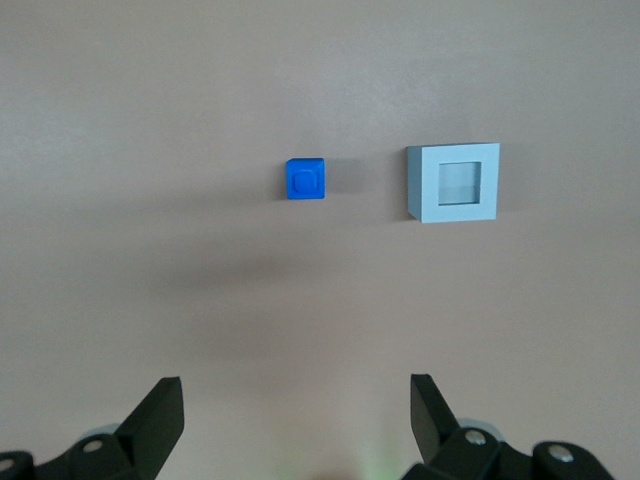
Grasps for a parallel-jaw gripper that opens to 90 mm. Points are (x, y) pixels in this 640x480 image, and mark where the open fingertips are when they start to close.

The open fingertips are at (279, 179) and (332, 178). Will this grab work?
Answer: Yes

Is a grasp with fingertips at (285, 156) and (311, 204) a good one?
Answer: Yes

